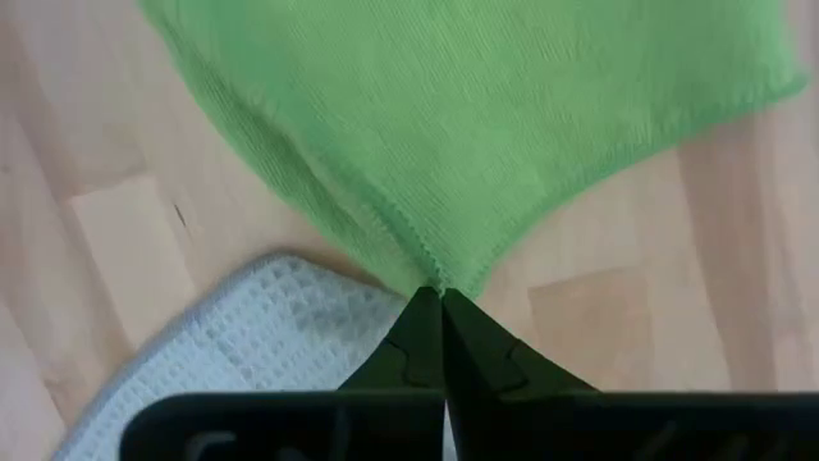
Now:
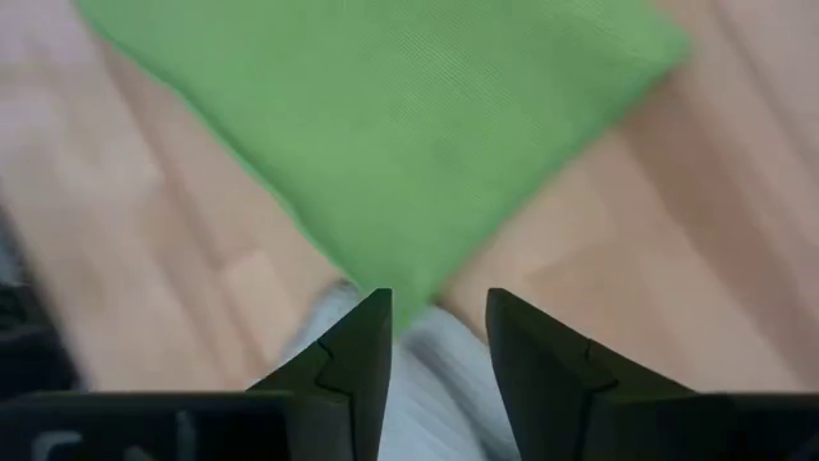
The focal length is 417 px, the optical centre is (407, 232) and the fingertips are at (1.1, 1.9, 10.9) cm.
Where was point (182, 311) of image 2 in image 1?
out of view
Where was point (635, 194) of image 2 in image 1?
[671, 220]
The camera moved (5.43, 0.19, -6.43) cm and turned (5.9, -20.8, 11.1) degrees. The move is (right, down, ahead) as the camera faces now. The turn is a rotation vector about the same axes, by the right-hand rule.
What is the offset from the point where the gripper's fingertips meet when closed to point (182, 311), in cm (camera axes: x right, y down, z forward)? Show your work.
In image 1: out of view, so can't triangulate
Estimated depth ≈ 29.8 cm
Right of the camera = (x − centre x) × depth ÷ focal length = (182 − 407) × 29.8 ÷ 417 = -16.1 cm
Down from the camera = (y − centre y) × depth ÷ focal length = (311 − 232) × 29.8 ÷ 417 = 5.6 cm
Offset = (right, down, depth) − fingertips = (-16.1, 5.6, 29.8) − (1.1, 1.9, 10.9) = (-17.2, 3.7, 18.9) cm
Between the fingers? no
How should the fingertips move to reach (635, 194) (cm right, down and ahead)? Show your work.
In image 1: (671, 220)
Lens distortion: small
With the camera's turn undone = (671, 220) rotated by (-5.9, 20.8, -11.1) degrees = (952, 178)
Disparity in x = 952 − 635 = 317 px
Pixels from centre = 952 − 407 = 545 px
Depth = (focal length × move right − pixels from centre × move ahead) ÷ disparity = (417 × 5.43 − 545 × (-6.43)) ÷ 317 = (2264.31 − (-3504.35)) ÷ 317 = 5768.66 ÷ 317 = 18.2 cm
Right of the camera ≈ 10.1 cm
Down from the camera ≈ -1.7 cm
Offset = (right, down, depth) − fingertips = (10.1, -1.7, 18.2) − (1.1, 1.9, 10.9) = (9.0, -3.6, 7.3) cm
Between the fingers? no
